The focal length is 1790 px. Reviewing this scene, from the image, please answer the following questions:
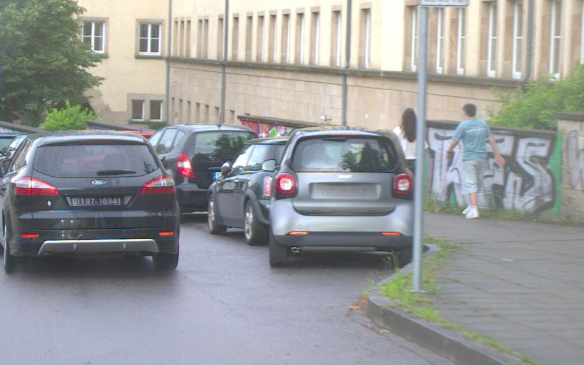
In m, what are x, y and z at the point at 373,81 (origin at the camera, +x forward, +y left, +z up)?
(54.67, -2.48, 3.05)

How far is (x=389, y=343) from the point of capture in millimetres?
12505

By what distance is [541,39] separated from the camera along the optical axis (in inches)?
1582

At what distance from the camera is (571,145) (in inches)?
1029

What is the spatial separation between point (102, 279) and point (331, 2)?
44.2m

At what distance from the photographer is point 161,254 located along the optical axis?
18.2 meters

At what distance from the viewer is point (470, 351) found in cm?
1158

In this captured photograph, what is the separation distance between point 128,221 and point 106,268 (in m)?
0.60

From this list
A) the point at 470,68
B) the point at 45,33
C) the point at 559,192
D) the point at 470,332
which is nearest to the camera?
the point at 470,332

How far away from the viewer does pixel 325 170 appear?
1938 cm

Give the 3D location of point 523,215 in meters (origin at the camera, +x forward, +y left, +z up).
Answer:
(26.22, -3.36, -0.48)

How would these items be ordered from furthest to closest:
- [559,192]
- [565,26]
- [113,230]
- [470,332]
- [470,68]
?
[470,68]
[565,26]
[559,192]
[113,230]
[470,332]

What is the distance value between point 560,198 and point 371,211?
26.5 ft

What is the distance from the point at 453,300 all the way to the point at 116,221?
16.1 feet

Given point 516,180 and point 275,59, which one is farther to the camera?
point 275,59

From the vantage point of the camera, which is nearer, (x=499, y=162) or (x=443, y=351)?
(x=443, y=351)

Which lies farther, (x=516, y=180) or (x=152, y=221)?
(x=516, y=180)

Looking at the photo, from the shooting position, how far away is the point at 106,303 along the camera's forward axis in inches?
601

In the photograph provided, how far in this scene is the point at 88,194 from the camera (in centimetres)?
1732

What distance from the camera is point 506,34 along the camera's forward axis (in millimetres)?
43238

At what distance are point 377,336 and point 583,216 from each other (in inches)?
534

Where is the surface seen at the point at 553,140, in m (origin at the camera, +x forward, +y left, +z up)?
(26.73, -3.87, 0.63)

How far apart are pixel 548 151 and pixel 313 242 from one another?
27.4 ft
